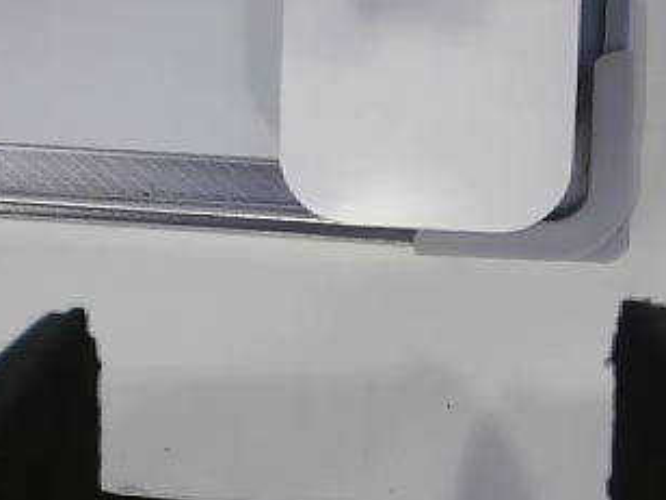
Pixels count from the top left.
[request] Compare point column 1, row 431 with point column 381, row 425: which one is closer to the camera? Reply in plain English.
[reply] Pretty sure it's point column 1, row 431.
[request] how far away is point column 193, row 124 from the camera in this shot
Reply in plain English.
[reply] 267 mm from the camera.
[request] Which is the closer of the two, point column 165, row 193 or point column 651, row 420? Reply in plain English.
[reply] point column 651, row 420
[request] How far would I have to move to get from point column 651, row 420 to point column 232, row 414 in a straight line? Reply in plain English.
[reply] The distance is about 177 mm.
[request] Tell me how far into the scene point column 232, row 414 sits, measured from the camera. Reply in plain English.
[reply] Approximately 274 mm.
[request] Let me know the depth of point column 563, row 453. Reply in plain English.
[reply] Depth: 261 mm.
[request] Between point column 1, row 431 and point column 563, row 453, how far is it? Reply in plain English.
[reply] Estimated: 191 mm.
